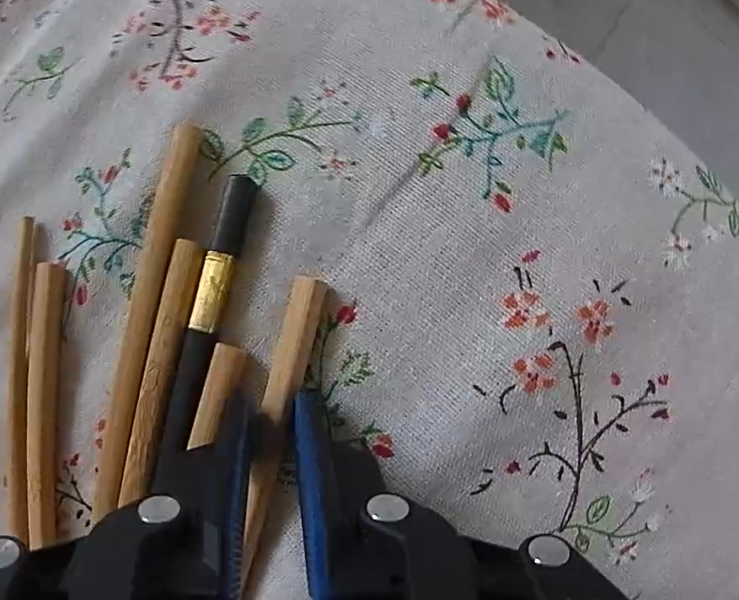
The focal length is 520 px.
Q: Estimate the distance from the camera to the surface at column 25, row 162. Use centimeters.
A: 13.7 cm
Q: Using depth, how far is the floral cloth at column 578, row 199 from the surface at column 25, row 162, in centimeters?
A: 16.5 cm
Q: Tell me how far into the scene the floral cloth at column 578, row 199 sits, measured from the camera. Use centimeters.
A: 12.5 cm
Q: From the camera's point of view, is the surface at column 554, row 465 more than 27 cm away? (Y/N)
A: N
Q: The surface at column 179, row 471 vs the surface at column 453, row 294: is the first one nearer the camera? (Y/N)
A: Y
